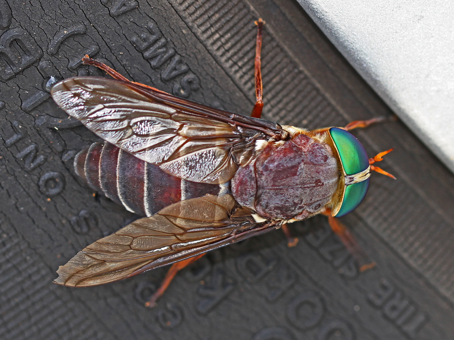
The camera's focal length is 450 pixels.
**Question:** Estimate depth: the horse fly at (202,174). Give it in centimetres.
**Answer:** 3.4cm

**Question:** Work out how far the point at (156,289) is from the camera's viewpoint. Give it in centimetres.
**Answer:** 4.0cm

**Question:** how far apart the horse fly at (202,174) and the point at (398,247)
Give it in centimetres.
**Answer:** 2.0cm

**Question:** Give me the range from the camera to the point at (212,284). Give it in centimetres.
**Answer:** 4.0cm

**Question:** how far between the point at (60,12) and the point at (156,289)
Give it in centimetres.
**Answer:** 2.5cm

